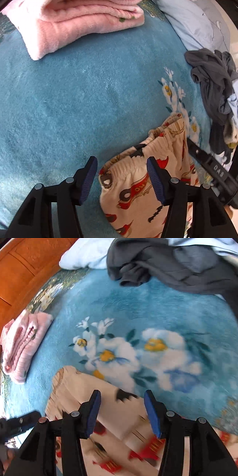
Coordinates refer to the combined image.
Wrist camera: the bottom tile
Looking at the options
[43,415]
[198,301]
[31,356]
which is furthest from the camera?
[31,356]

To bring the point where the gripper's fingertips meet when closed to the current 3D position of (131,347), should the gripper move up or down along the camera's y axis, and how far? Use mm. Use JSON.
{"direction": "up", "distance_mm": 56}

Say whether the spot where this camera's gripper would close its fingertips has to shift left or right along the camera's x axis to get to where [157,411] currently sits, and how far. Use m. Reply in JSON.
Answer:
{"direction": "right", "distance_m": 0.025}

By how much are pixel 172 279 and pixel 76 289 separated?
0.835ft

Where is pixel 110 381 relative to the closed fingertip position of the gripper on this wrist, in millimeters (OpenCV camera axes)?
(-14, -14, 14)

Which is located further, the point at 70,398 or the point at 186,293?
the point at 186,293

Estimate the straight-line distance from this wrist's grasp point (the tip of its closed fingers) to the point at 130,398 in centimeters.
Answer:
1.8

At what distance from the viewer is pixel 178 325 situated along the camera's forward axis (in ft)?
0.436

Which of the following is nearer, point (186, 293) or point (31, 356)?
point (186, 293)

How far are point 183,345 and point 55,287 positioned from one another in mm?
531

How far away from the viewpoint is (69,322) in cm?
21.9

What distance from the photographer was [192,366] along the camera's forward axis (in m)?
0.110

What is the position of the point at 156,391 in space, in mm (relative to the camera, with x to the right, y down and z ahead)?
(42, 38, 116)

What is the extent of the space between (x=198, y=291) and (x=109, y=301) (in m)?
0.171

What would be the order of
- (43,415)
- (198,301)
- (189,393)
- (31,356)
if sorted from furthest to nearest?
(31,356)
(43,415)
(198,301)
(189,393)

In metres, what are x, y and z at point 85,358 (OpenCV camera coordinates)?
(-0.051, 0.002, 0.169)

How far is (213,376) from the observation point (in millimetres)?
96

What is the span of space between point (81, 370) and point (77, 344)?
5.0 centimetres

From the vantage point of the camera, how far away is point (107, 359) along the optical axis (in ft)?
0.503

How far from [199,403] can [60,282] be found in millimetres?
586

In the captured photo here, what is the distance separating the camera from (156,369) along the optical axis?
0.125m

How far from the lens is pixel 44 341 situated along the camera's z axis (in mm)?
235

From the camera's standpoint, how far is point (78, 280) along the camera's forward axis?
29.7 centimetres

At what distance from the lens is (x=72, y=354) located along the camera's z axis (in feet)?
0.599

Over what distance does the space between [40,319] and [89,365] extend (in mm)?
205

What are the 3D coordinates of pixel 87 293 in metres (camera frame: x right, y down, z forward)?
(-0.079, -0.159, 0.239)
